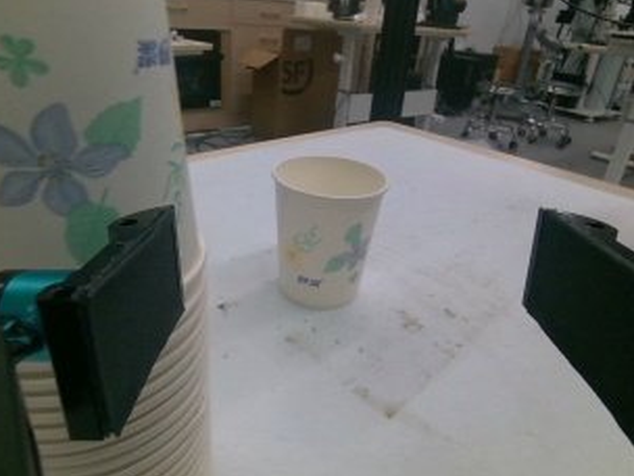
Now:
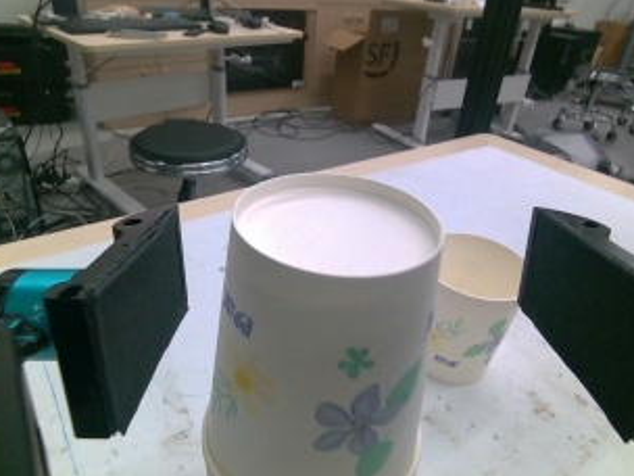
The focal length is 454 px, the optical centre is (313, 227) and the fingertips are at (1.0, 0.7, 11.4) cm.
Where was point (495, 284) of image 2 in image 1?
[347, 186]
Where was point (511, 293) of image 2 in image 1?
[362, 193]
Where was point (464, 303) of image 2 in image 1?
[312, 206]
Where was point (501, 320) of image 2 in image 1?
[356, 225]
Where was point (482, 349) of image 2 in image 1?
[343, 262]
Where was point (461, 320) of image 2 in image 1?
[315, 227]
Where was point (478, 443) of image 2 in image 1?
[341, 356]
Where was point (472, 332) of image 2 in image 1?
[328, 242]
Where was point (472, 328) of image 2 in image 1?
[327, 236]
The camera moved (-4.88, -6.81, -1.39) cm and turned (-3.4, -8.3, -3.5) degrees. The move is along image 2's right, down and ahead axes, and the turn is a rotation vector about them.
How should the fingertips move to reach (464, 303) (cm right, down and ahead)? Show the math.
Match in image 1: (312, 206)
Lens distortion: small
Corrected for the turn = (312, 206) rotated by (3.4, 8.3, 3.5) degrees = (380, 181)
Shift in y = 181 − 303 = -122 px
Pixels from centre = 181 − 227 = -46 px
Depth = (focal length × move down − pixels from centre × move ahead) / shift = (454 × (-6.81) − (-46) × (-1.39)) / (-122) = (-3091.74 − 63.94) / (-122) = -3155.68 / (-122) = 25.9 cm
Right of the camera = (x − centre x) × depth / focal length = (464 − 313) × 25.9 / 454 = 8.6 cm
Down from the camera = (y − centre y) × depth / focal length = (303 − 227) × 25.9 / 454 = 4.3 cm
Offset = (right, down, depth) − fingertips = (8.6, 4.3, 25.9) − (1.0, 0.7, 11.4) = (7.6, 3.6, 14.5) cm
Would the fingertips close on that exact spot? no
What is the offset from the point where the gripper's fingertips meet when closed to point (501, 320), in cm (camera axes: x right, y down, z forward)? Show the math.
Match in image 1: (356, 225)
Lens distortion: small
Corrected for the turn = (356, 225) rotated by (3.4, 8.3, 3.5) degrees = (425, 202)
Shift in y = 202 − 320 = -118 px
Pixels from centre = 202 − 227 = -25 px
Depth = (focal length × move down − pixels from centre × move ahead) / shift = (454 × (-6.81) − (-25) × (-1.39)) / (-118) = (-3091.74 − 34.75) / (-118) = -3126.49 / (-118) = 26.5 cm
Right of the camera = (x − centre x) × depth / focal length = (501 − 313) × 26.5 / 454 = 11.0 cm
Down from the camera = (y − centre y) × depth / focal length = (320 − 227) × 26.5 / 454 = 5.4 cm
Offset = (right, down, depth) − fingertips = (11.0, 5.4, 26.5) − (1.0, 0.7, 11.4) = (10.0, 4.7, 15.1) cm
Would the fingertips close on that exact spot? no
